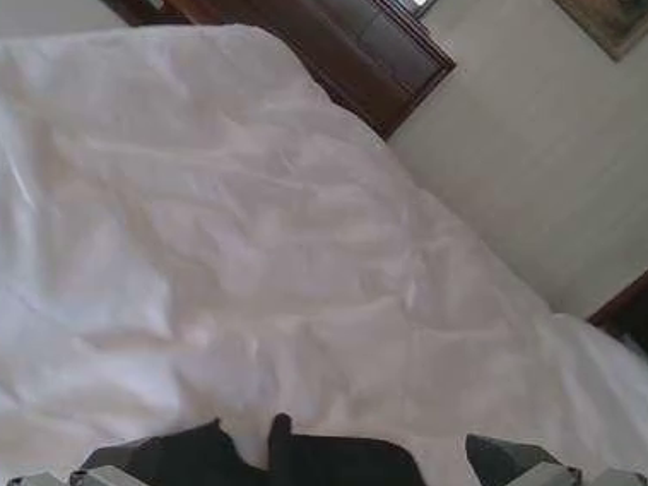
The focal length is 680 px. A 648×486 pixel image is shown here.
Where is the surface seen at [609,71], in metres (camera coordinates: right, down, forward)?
(1.390, -0.834, 3.452)

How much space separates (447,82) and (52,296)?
11.035ft

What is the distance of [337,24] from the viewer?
3053 mm

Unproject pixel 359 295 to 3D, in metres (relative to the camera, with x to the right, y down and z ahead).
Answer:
(0.038, 0.057, 0.731)

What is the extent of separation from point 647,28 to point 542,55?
47.8 centimetres

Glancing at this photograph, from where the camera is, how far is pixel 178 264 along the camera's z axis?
19.17 inches

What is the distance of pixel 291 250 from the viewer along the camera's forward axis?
67.9cm

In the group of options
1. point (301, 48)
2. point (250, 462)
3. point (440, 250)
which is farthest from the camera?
point (301, 48)

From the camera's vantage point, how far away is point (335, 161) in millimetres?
1125

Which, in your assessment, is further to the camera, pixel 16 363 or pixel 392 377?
pixel 392 377

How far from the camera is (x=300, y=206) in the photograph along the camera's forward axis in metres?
0.816

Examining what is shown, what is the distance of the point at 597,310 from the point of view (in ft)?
12.550

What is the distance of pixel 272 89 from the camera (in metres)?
1.203

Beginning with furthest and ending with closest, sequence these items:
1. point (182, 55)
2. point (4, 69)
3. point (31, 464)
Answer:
point (182, 55), point (4, 69), point (31, 464)

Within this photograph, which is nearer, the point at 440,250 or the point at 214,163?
the point at 214,163

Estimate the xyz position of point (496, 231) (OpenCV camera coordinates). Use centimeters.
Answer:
(93.2, -5.4, 374.2)

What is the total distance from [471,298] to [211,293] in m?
0.685

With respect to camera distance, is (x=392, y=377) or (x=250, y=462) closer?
(x=250, y=462)

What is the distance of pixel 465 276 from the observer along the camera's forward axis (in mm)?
1180

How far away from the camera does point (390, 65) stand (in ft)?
10.123

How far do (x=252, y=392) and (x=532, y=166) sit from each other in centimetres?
341.6

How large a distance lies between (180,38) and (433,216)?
690 mm

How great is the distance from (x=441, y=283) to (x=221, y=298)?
58.0 cm
